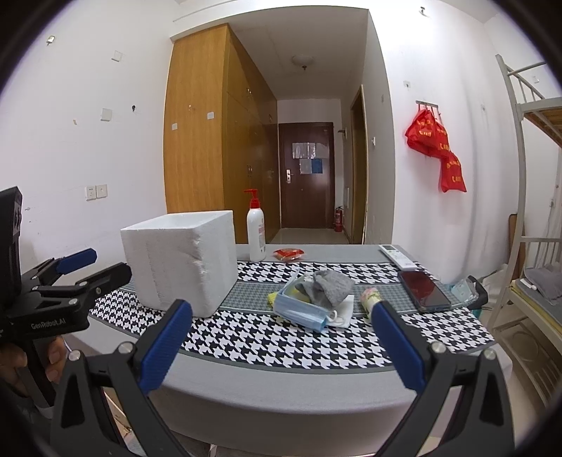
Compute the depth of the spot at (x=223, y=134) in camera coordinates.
Looks like 1.52 metres.
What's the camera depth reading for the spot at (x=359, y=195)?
Close to 2.75 metres.
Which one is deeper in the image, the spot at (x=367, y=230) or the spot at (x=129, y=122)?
The spot at (x=367, y=230), I'd say.
